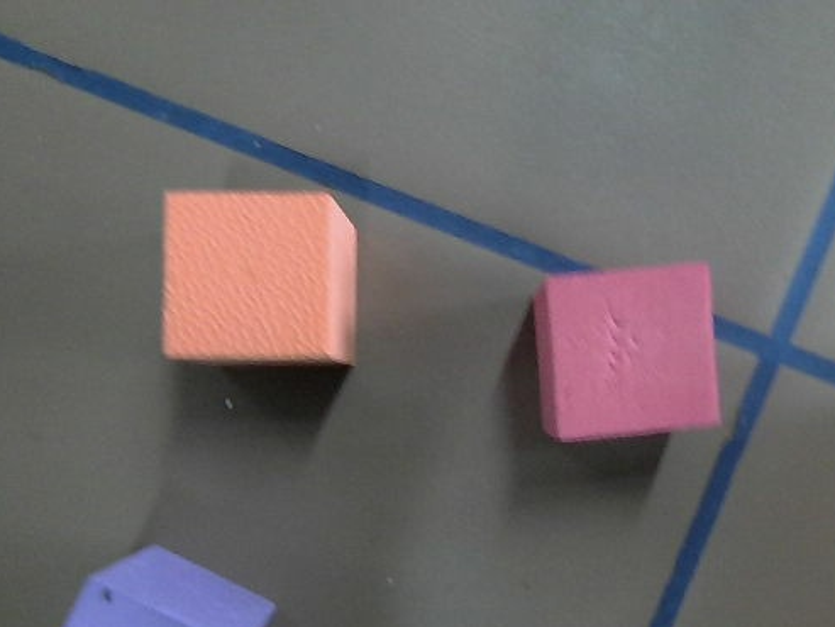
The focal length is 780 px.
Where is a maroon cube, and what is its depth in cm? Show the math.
Location: (625, 351)
Opposite edges: (620, 270), (633, 435)
Size in pixels = sqrt((633 - 620)^2 + (435 - 270)^2) = 166 px
Actual size: about 6.1 cm
Depth = focal length * actual size / size in pixels = 780 * 6.1 / 166 = 28.7 cm
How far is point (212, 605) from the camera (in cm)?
31.3
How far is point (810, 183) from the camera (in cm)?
34.5
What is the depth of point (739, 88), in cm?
34.4
